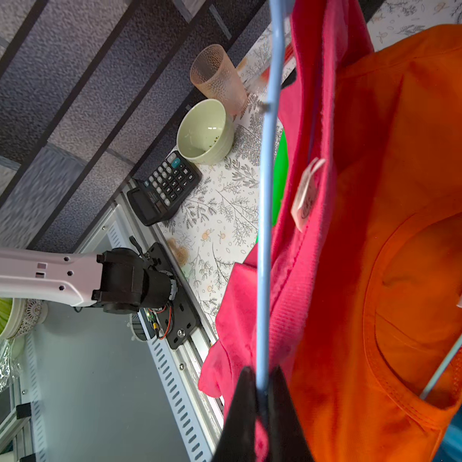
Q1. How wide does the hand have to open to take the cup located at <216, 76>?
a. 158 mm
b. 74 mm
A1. b

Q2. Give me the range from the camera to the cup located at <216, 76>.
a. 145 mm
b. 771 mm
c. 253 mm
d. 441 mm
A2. d

